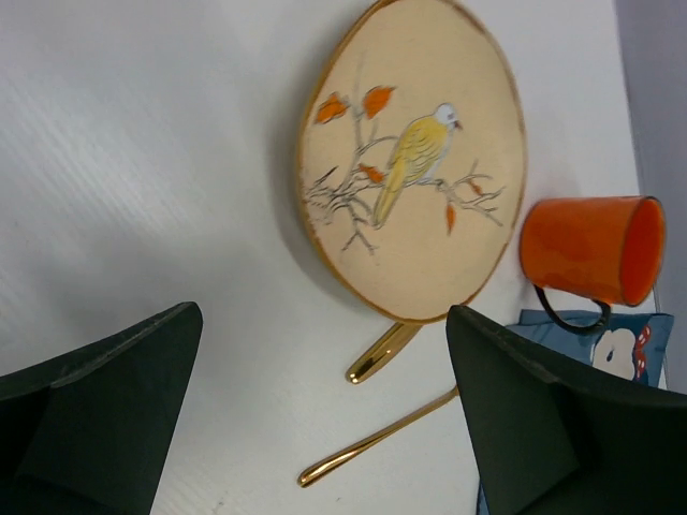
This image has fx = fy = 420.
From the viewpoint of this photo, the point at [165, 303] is 20.2 centimeters away.
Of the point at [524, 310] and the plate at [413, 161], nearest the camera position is the plate at [413, 161].
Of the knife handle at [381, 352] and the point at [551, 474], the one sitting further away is the knife handle at [381, 352].
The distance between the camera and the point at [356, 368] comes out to 27.7 centimeters.
